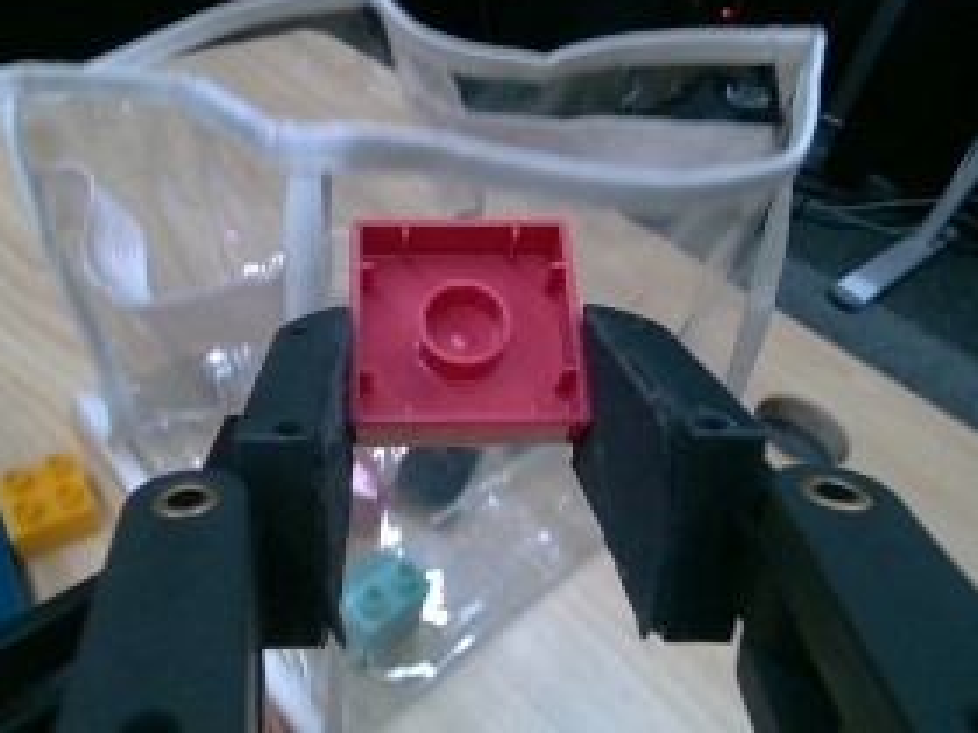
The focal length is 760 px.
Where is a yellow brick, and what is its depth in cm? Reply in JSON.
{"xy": [47, 504], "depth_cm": 29.6}
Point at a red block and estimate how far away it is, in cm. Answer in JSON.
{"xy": [469, 357], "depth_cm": 10.1}
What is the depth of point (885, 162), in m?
1.975
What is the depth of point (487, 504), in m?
0.340
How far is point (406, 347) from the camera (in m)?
0.111
